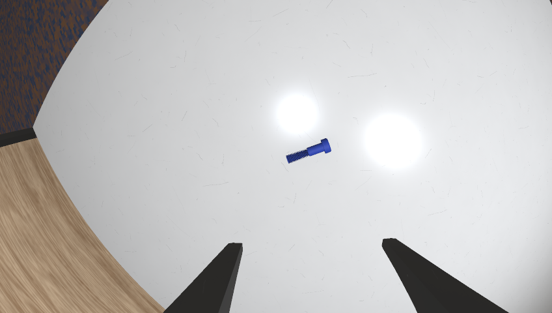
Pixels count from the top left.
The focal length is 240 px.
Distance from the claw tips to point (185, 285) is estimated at 389 millimetres.
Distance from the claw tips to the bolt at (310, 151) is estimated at 191 millimetres.
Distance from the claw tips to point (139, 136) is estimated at 319 millimetres.
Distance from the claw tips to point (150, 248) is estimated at 377 millimetres.
